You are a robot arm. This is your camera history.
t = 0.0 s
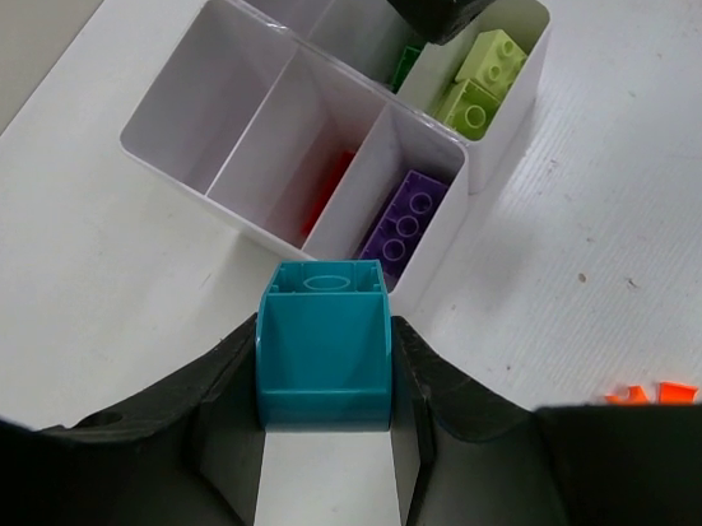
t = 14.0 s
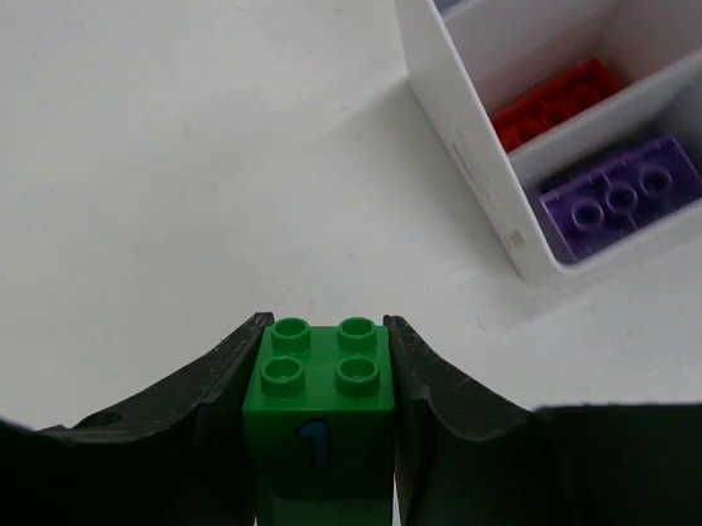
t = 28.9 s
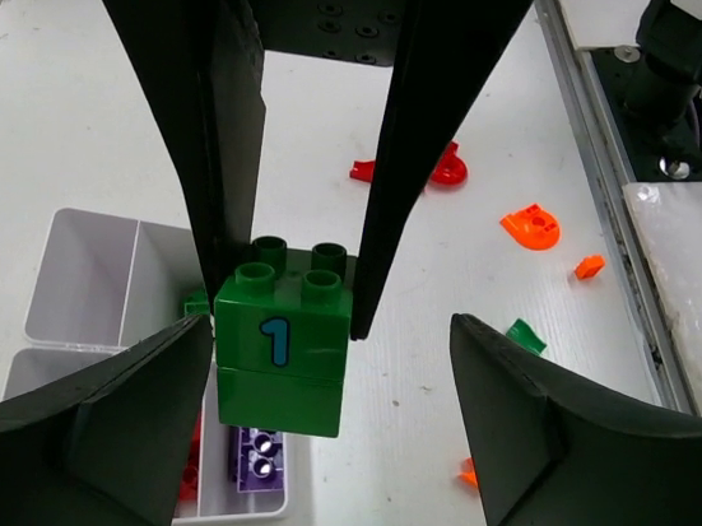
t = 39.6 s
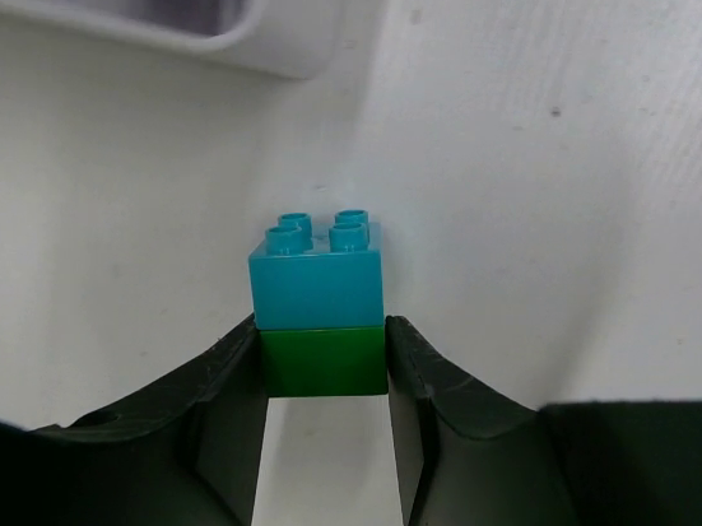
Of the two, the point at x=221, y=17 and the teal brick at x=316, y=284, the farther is the point at x=221, y=17.
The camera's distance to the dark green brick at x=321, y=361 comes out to 12 cm.
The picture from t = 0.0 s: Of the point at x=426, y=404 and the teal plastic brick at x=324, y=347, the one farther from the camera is the teal plastic brick at x=324, y=347.
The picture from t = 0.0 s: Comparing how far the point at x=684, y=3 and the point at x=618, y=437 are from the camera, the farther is the point at x=684, y=3.
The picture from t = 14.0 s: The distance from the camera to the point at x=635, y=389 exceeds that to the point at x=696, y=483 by 22 cm.
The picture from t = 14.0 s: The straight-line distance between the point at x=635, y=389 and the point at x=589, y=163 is 11 cm.
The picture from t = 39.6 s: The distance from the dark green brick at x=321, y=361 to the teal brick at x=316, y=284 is 2 cm.
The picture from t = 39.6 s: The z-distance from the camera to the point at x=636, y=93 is 14 cm.
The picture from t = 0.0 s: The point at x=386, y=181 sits 30 cm from the camera.
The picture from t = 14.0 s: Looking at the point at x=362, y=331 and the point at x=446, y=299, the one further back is the point at x=446, y=299.
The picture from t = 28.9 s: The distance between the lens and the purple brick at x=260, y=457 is 33 cm.
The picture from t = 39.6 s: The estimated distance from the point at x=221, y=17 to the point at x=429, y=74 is 6 cm.
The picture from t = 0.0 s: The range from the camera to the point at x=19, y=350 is 38 cm.
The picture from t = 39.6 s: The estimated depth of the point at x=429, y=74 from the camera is 15 cm.
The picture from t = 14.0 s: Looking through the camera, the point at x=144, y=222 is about 31 cm away.
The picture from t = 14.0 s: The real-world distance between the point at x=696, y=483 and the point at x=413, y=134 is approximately 27 cm.
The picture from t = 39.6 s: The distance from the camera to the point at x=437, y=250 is 16 cm.
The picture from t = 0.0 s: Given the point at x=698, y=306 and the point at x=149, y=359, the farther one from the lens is the point at x=149, y=359.
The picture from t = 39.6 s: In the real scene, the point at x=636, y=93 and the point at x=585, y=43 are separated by 2 cm, point to point.
